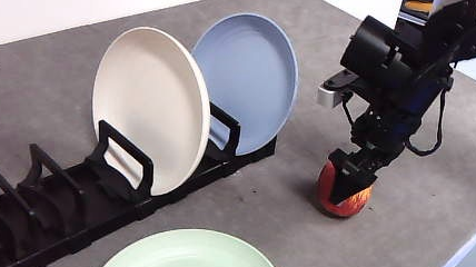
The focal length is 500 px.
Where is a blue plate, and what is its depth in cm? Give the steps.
Position in the image: (245, 58)
Opposite edges: (224, 18), (279, 129)
Span in pixels = √((279 - 224)² + (129 - 18)²) = 124 px
Physical span ≈ 18.3 cm
Distance from the camera = focal length · physical span / span in pixels = 500 · 18.3 / 124 = 73.8 cm
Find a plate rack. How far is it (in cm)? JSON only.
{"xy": [18, 228], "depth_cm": 55.3}
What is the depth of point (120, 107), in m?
0.659
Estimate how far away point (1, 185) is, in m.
0.531
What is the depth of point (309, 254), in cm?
63.4
